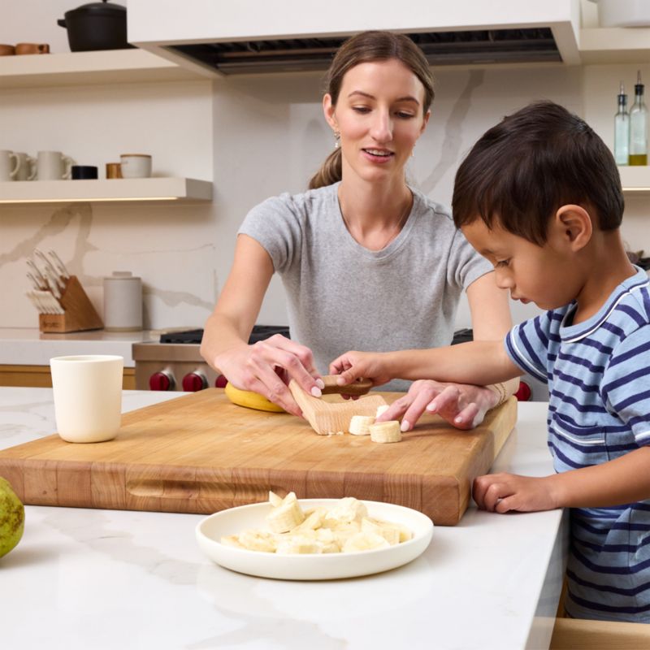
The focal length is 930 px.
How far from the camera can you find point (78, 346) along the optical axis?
3.03 m

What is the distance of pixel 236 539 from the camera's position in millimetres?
824

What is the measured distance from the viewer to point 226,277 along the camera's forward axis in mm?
3465

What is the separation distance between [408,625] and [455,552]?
7.8 inches

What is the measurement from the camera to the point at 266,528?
874 millimetres

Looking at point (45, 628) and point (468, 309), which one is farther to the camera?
point (468, 309)

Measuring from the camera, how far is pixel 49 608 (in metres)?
0.71

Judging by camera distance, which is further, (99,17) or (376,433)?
(99,17)

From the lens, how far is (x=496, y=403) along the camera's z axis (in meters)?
1.37

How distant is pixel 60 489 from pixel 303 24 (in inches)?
75.7

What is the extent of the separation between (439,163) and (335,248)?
4.74 ft

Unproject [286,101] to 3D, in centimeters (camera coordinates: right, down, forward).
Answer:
(-14, -81, 337)

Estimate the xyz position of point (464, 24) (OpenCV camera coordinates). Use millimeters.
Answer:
(384, -828, 2555)

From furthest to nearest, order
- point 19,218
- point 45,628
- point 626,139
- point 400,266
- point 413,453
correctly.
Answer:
point 19,218, point 626,139, point 400,266, point 413,453, point 45,628

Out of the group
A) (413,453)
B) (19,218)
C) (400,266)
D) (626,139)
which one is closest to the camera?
(413,453)

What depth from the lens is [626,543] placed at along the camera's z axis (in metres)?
1.10

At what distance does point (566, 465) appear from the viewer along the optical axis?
1.14 m

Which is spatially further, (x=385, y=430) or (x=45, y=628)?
(x=385, y=430)

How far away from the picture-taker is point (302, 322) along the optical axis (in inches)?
77.0

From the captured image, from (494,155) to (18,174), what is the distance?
284 centimetres

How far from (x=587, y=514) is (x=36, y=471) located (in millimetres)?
649

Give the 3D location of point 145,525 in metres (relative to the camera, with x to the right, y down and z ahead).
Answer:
(-0.19, 0.21, 0.96)

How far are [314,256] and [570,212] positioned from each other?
903 millimetres
